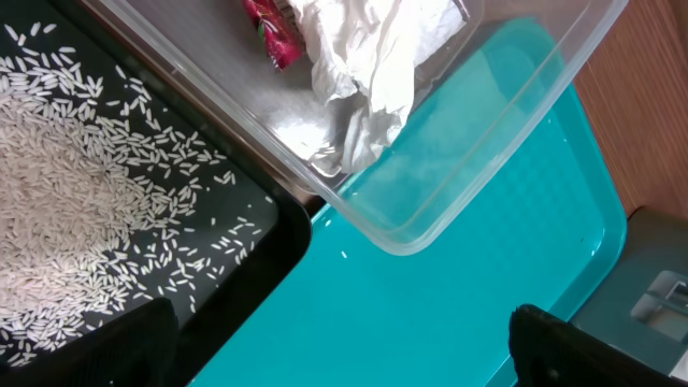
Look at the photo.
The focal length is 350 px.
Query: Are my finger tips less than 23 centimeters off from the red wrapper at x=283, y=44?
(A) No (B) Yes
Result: B
